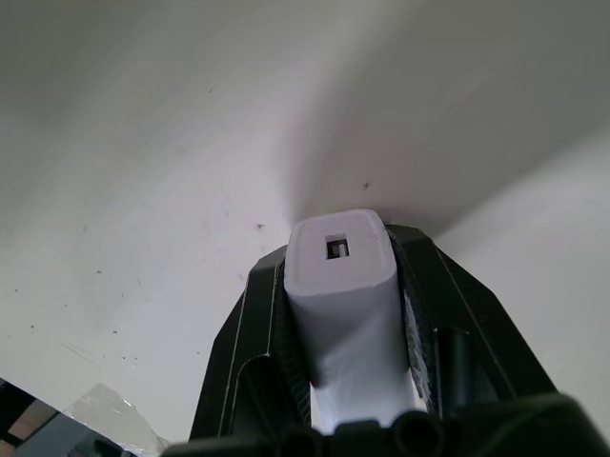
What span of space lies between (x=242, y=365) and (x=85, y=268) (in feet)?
0.31

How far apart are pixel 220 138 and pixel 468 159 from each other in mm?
58

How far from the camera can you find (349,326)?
0.07 meters

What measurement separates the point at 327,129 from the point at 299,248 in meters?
0.03

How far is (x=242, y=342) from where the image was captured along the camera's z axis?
65 millimetres

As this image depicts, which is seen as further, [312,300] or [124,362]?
[124,362]

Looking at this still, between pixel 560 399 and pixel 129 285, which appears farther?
pixel 129 285

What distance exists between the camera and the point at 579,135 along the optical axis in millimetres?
76

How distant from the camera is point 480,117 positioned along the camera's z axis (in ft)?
0.26

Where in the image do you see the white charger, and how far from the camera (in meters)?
(345,287), 0.071 meters

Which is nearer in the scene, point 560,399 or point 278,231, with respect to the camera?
point 560,399

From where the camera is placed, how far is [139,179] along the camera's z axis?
10.3 cm

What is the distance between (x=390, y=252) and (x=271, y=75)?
4.6 centimetres

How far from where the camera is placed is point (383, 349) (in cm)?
7.6

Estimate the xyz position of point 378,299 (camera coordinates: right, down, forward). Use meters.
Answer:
(0.015, 0.014, 0.071)

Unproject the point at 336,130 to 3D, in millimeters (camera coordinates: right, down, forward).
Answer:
(8, -22, 86)

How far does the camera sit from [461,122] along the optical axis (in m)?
0.08

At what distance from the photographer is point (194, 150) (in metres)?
0.10
